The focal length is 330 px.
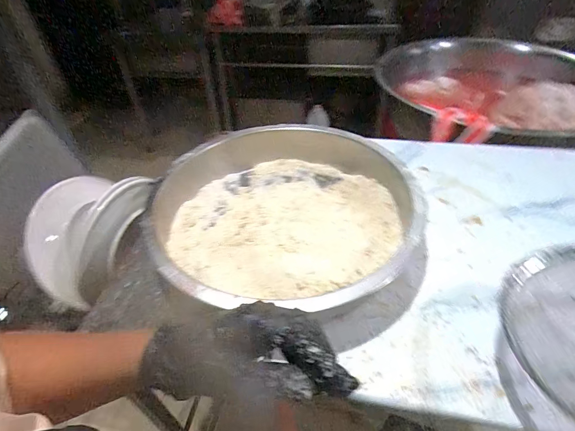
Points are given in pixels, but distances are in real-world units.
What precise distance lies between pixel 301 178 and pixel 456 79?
876 mm

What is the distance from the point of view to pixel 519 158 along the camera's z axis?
25.29 inches

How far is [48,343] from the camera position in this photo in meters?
0.28

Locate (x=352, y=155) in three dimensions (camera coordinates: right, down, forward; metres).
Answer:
(0.118, -0.109, 0.597)

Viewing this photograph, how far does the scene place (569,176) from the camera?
58.7cm

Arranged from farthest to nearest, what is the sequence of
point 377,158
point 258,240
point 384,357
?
point 377,158 > point 258,240 > point 384,357

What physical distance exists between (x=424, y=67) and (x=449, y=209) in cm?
82.3

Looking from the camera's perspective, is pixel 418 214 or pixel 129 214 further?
pixel 129 214

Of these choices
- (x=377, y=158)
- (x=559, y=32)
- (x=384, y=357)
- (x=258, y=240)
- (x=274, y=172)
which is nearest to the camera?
(x=384, y=357)

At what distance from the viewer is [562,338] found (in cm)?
37.3

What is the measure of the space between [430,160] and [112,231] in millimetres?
612

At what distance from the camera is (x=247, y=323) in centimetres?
24.2

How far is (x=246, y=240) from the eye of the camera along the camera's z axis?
47.4 centimetres

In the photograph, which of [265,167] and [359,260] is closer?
[359,260]

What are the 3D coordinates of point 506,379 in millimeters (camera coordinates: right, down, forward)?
(229, 173, 346)

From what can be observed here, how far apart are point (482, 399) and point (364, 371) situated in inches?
4.66

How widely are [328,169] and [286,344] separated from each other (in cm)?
44.7

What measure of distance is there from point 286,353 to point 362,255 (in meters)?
0.23

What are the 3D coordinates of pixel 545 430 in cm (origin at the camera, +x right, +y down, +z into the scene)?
(24.9, 20.8, 31.9)

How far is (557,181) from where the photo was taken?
57.8 cm

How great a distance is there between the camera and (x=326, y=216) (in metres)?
0.52

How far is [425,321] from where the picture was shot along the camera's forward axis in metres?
0.40

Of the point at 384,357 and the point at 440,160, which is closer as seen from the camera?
the point at 384,357
